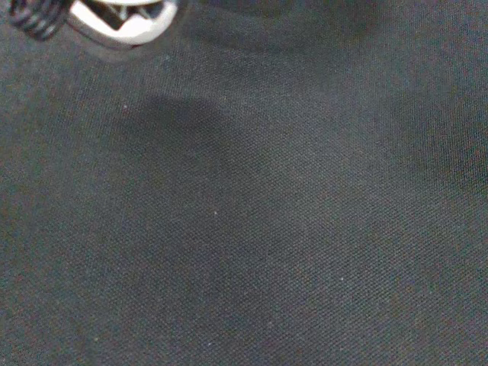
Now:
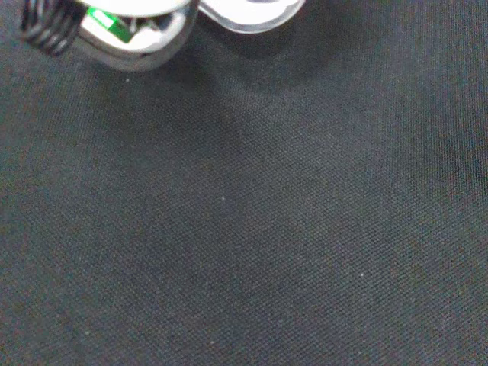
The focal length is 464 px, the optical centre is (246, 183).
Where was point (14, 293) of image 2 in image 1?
[28, 305]
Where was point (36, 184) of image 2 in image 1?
[44, 205]
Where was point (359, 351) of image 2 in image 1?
[341, 348]
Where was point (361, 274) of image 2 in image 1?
[341, 278]
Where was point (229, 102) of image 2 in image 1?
[218, 124]
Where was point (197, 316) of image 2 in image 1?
[195, 321]
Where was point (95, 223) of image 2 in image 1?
[100, 238]
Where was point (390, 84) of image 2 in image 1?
[365, 103]
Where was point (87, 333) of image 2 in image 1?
[96, 339]
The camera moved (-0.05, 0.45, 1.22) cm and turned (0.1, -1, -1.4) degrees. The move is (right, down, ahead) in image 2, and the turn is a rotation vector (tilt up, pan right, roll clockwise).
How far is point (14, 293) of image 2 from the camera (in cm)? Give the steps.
In image 1: (28, 305)
Lens distortion: small
Without the rotation = (28, 305) rotated by (-0.1, 1, 1.4) degrees = (35, 300)
Shift in x = 35 - 14 = 21 px
Pixels from centre = 35 - 246 = -211 px
Depth = (focal length * move right - pixels from centre * move ahead) / shift = (464 * (-0.05) - (-211) * 1.22) / 21 = (-23.2 - (-257.42)) / 21 = 234.22 / 21 = 11.2 cm
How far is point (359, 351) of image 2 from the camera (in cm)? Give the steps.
In image 1: (341, 348)
Lens distortion: small
Without the rotation = (341, 348) rotated by (-0.1, 1, 1.4) degrees = (345, 352)
Shift in x = 345 - 359 = -14 px
Pixels from centre = 345 - 246 = 99 px
Depth = (focal length * move right - pixels from centre * move ahead) / shift = (464 * (-0.05) - 99 * 1.22) / (-14) = (-23.2 - 120.78) / (-14) = -143.98 / (-14) = 10.3 cm
